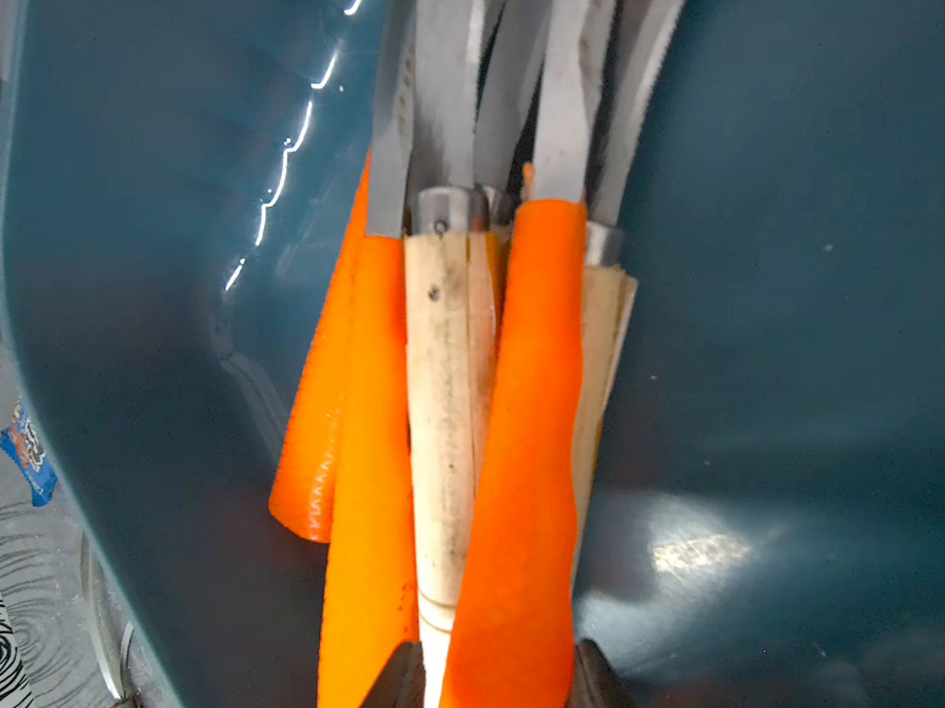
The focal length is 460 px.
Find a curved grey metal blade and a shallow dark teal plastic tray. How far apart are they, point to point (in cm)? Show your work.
Curved grey metal blade: at (573, 94), depth: about 8.8 cm
Shallow dark teal plastic tray: at (868, 599), depth: about 10.1 cm
Offset across the image: about 11.8 cm
Depth offset = 10.1 - 8.8 = 1.3 cm
Total distance = sqrt(offset across the image^2 + depth offset^2) = sqrt(11.8^2 + 1.3^2) = 11.9 cm
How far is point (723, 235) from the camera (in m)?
0.10
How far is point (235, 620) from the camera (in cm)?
14.8
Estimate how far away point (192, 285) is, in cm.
17.3
